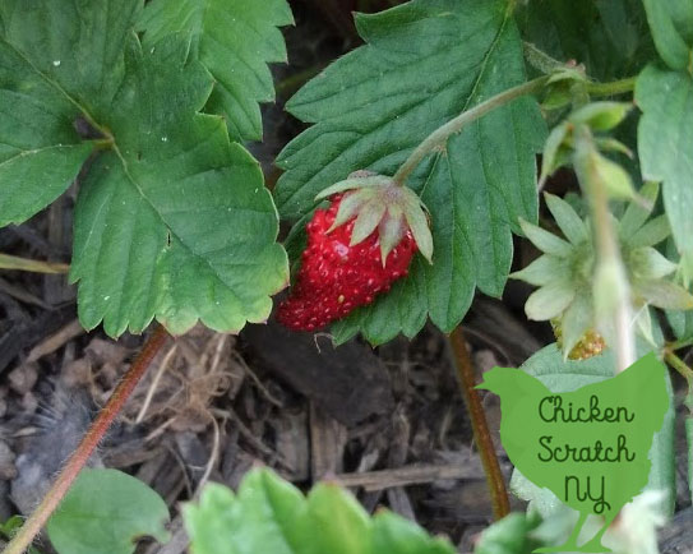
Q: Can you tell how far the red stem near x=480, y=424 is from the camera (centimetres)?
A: 18.8
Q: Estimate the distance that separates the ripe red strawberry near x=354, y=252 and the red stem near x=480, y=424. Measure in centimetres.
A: 3.9
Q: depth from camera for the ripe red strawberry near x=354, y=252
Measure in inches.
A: 6.3
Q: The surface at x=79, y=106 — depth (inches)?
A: 6.9
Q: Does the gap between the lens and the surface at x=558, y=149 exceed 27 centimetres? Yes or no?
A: no
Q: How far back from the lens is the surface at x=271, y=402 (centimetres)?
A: 21.0
